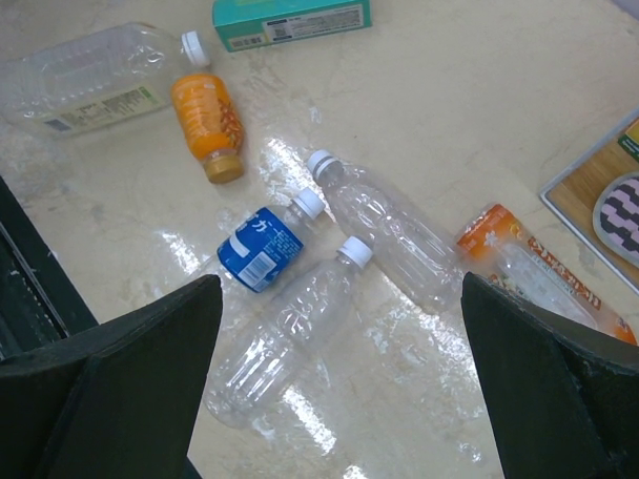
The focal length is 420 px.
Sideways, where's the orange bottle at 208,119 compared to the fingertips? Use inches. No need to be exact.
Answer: For the orange bottle at 208,119: 6 inches left.
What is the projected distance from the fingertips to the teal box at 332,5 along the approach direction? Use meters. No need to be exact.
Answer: Close to 0.42 meters.
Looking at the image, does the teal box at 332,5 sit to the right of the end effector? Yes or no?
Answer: no
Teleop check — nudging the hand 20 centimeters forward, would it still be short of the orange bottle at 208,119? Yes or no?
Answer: yes
